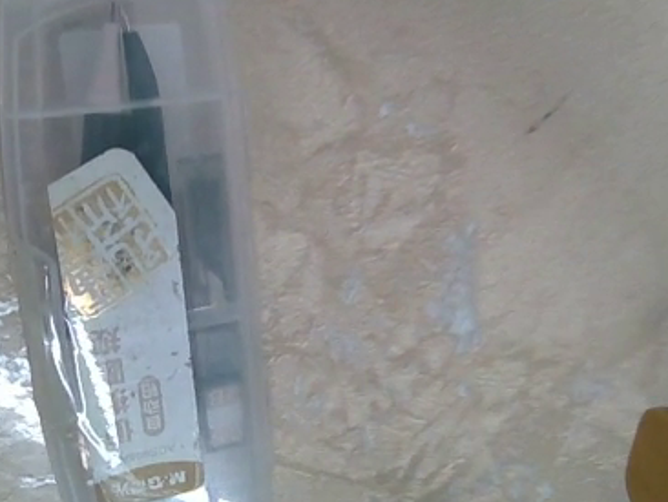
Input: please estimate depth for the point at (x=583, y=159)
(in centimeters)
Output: 18.7
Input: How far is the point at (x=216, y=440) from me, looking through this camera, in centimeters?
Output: 16.0
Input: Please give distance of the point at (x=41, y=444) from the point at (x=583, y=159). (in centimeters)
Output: 14.6
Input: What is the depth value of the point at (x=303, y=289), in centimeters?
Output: 16.7
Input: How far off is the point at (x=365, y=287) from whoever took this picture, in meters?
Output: 0.173
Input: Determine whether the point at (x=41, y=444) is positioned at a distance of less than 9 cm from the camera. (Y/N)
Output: N.
